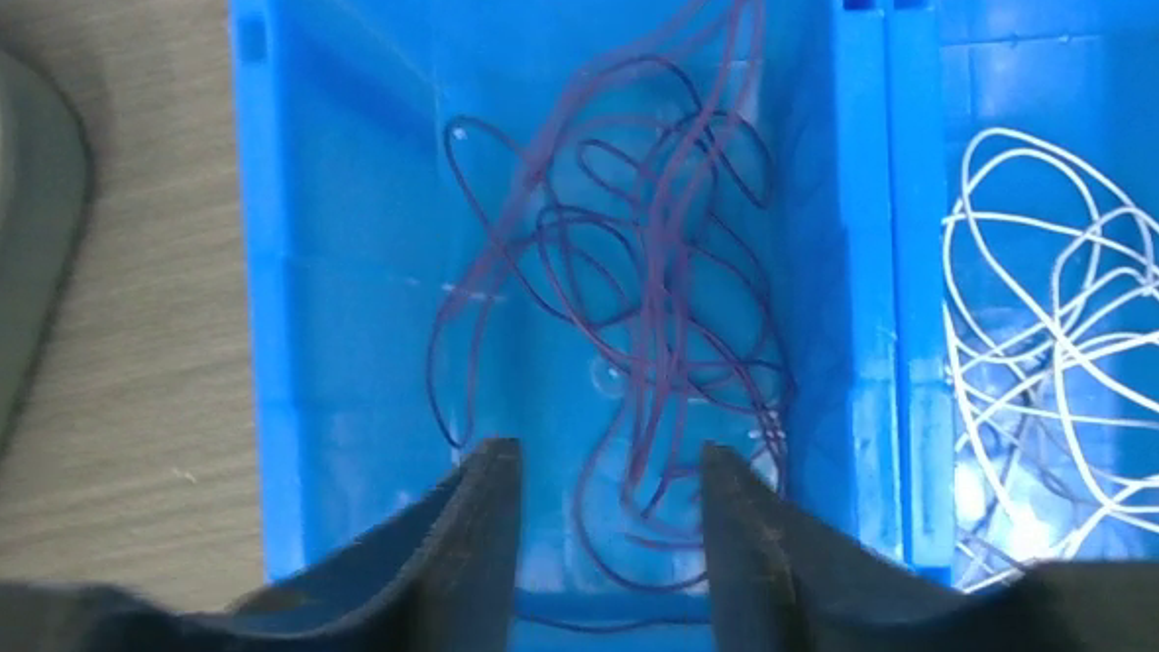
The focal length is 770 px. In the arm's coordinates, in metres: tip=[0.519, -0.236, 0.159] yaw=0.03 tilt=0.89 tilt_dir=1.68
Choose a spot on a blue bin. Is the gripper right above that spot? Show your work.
Blue bin: pixel (399, 10)
Spot straight below the gripper: (648, 415)
Gap right in the image ≈ -0.065 m
Gap up in the image ≈ 0.119 m
Image right, in the arm's axes = (cos(yaw), sin(yaw)) = (cos(0.03), sin(0.03)) = (1.000, 0.030)
Image up, in the arm's axes = (-sin(yaw), cos(yaw)) = (-0.030, 1.000)
Move = gap right × image right + gap up × image up = -0.065 × (1.000, 0.030) + 0.119 × (-0.030, 1.000) = (-0.069, 0.117) m
New position = tip + move = (0.519, -0.236) + (-0.069, 0.117) = (0.450, -0.119) m
Length of the move = √((-0.069)² + 0.117²) = 0.136 m
Lined up (within 0.02 m)? 0.136 ≥ 0.02, so no
